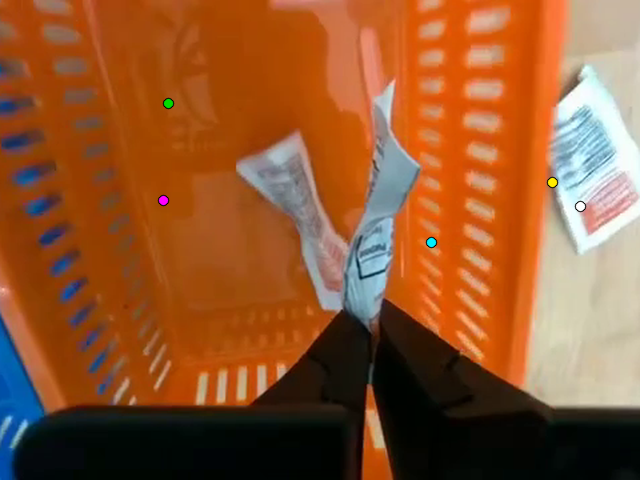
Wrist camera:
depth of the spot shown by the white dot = 15.4 cm
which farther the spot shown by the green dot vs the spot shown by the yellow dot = the spot shown by the yellow dot
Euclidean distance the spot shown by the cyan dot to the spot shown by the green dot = 9.0 cm
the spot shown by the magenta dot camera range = 13.6 cm
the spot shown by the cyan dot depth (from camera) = 13.8 cm
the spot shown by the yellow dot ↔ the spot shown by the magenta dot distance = 13.1 cm
